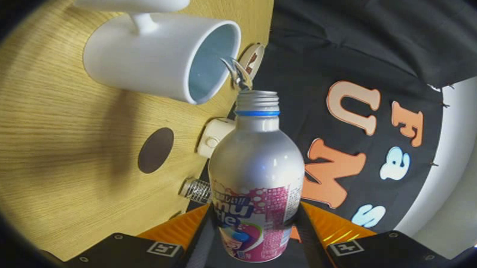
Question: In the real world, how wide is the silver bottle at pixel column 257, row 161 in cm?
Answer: 6.0 cm, roughly.

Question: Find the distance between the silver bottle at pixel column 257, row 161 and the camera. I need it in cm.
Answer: That's 10.7 cm.

